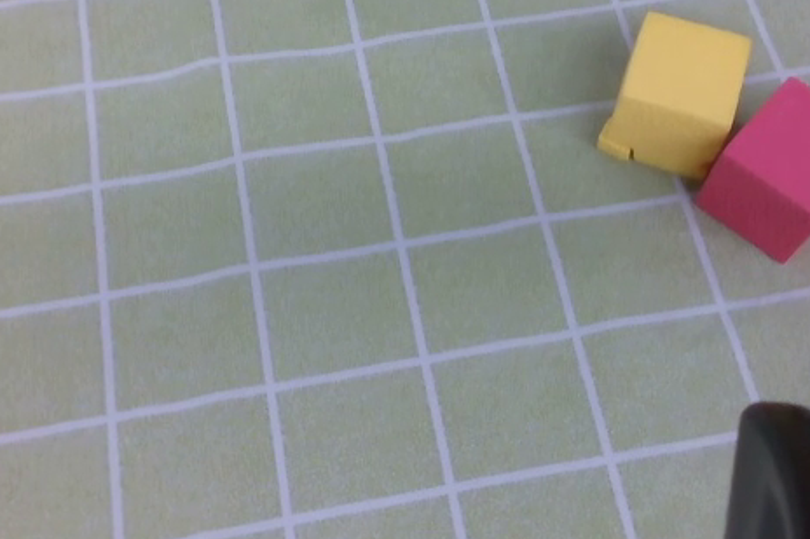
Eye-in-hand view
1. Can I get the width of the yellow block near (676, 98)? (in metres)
0.035 metres.
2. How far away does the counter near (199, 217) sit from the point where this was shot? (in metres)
0.357 metres.
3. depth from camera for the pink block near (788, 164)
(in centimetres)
32.4 centimetres.
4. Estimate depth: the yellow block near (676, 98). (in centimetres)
33.5 centimetres.
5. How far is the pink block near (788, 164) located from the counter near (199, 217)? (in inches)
7.5 inches.
